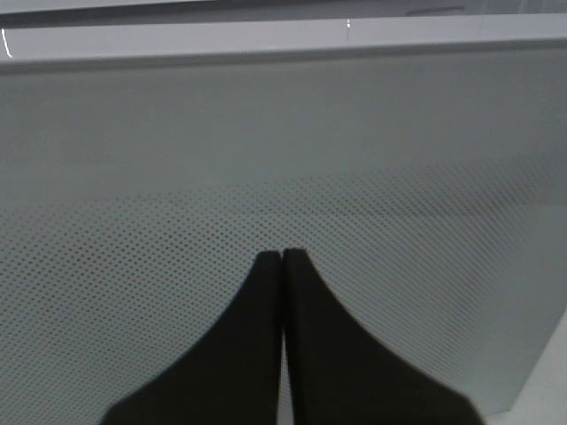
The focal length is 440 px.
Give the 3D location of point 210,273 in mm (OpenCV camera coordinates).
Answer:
(-36, 41, 222)

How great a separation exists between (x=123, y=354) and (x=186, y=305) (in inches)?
1.61

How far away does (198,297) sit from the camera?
229 mm

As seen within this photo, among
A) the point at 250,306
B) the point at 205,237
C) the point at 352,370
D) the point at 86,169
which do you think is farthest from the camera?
the point at 205,237

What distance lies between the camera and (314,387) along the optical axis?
2.40 inches

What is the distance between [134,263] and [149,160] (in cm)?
5.2

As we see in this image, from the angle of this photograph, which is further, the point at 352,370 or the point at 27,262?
the point at 27,262

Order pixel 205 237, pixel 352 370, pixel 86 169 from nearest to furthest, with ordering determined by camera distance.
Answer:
pixel 352 370, pixel 86 169, pixel 205 237

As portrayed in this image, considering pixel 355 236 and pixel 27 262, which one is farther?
pixel 355 236

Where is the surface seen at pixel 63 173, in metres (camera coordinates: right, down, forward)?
(-0.088, -0.008, 0.178)

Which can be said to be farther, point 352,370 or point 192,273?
point 192,273

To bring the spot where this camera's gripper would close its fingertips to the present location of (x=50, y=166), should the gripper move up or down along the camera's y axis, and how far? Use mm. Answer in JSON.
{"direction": "up", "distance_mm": 43}

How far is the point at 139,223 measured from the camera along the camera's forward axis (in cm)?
19.7

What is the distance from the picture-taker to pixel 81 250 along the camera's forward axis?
19.4 centimetres

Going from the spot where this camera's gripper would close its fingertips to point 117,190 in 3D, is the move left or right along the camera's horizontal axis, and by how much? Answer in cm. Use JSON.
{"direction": "left", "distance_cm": 7.0}

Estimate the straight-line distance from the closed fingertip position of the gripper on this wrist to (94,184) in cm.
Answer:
10.6

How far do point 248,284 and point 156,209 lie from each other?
0.110 meters

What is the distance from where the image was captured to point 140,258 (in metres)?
0.205

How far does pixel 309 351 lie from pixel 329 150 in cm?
14.0

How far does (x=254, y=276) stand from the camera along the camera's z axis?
10.1cm

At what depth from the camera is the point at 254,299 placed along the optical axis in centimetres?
9.1

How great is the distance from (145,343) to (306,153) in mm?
131

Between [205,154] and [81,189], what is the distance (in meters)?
0.052

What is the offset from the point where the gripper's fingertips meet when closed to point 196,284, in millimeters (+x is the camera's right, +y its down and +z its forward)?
(-44, 15, 103)

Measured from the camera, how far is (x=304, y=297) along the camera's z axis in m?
0.092

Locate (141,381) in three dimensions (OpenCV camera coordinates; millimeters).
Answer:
(-77, 104, 243)

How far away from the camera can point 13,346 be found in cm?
19.9
